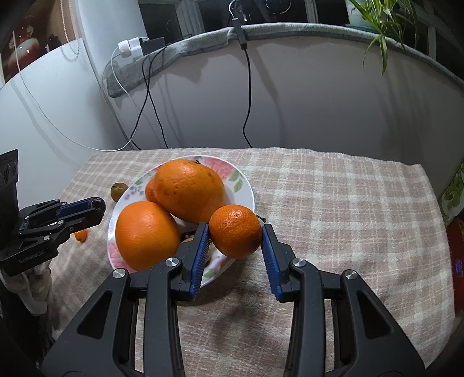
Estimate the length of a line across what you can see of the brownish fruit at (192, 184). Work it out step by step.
Actual size ≈ 5.3 cm
Edge pixels: (173, 214), (205, 165)
Apparent size = √((205 - 173)² + (214 - 165)²) = 59 px
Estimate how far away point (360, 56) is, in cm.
20.3
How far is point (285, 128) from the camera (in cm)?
38.6
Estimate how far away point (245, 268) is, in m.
0.153
